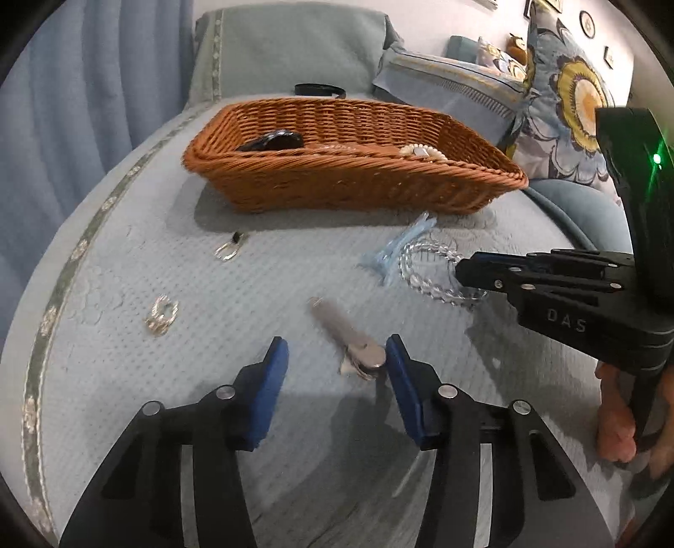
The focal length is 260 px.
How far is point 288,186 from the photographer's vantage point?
17.0 centimetres

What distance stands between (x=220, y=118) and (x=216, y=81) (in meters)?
0.856

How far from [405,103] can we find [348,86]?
1.004 feet

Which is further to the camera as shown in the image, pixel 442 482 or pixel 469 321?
pixel 469 321

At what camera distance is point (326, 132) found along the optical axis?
280 millimetres

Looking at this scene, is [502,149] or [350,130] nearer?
[350,130]

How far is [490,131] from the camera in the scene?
1.292 feet

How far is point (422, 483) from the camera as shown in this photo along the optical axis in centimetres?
8.5

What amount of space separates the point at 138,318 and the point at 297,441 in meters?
0.121

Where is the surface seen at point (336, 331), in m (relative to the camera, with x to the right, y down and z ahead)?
(0.000, 0.028, 0.136)

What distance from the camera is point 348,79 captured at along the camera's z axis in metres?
0.806

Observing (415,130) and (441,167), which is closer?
(441,167)

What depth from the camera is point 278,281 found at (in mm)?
155

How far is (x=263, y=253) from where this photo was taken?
0.556 feet

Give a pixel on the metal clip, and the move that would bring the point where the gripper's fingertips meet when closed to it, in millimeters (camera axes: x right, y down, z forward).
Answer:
(350, 342), offset (7, -3, -1)

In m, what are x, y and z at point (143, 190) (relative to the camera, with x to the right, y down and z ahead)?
(-0.226, -0.103, 0.228)

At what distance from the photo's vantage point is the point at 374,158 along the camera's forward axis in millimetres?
147
